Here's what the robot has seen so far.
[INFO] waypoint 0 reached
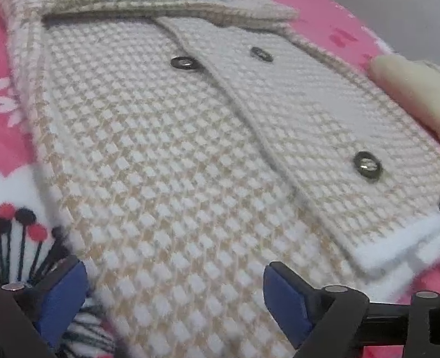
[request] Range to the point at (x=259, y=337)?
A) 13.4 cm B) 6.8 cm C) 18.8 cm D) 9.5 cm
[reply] C) 18.8 cm
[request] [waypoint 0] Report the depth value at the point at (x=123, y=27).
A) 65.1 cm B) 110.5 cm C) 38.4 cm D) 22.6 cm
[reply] C) 38.4 cm
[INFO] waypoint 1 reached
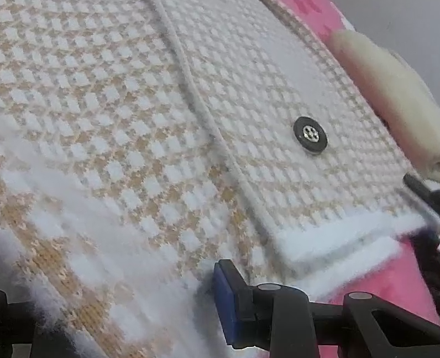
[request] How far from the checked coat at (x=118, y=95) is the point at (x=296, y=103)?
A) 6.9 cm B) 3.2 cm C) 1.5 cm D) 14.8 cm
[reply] D) 14.8 cm
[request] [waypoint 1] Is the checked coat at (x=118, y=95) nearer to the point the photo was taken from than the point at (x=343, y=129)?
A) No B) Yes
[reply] B) Yes
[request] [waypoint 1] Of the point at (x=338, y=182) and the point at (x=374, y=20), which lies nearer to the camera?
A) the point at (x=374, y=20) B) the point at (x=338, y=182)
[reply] B) the point at (x=338, y=182)
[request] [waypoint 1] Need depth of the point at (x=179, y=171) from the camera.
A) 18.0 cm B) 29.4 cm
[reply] A) 18.0 cm
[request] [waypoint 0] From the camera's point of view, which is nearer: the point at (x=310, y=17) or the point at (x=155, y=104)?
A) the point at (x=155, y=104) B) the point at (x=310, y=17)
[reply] A) the point at (x=155, y=104)
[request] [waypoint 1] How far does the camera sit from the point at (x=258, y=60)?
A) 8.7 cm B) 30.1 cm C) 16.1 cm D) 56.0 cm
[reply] B) 30.1 cm
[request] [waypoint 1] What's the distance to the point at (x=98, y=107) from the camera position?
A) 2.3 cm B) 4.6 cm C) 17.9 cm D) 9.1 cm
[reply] C) 17.9 cm
